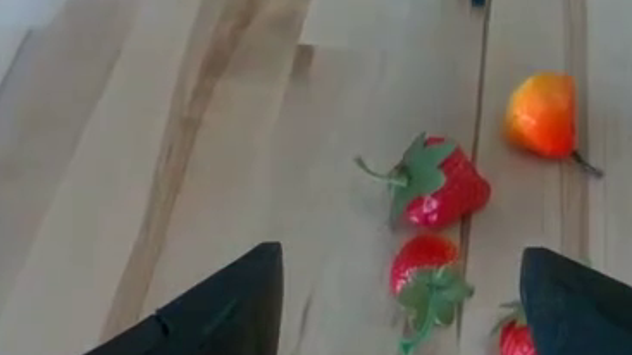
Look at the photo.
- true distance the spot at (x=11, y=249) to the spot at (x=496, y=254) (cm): 20
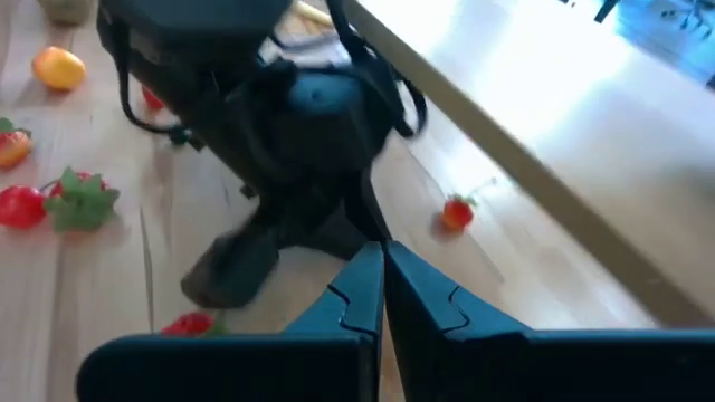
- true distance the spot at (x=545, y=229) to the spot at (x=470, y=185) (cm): 7
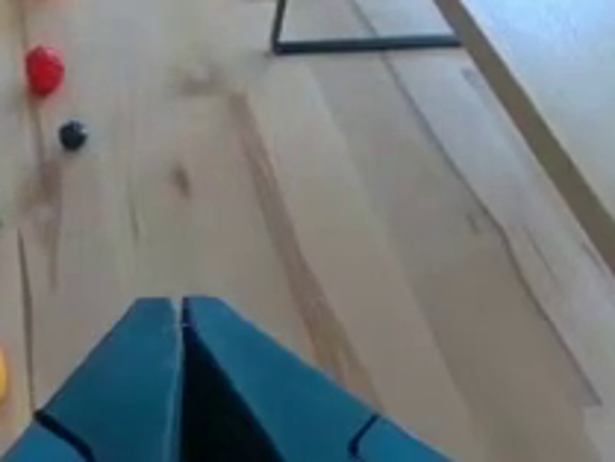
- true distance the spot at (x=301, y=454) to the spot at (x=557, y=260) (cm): 42
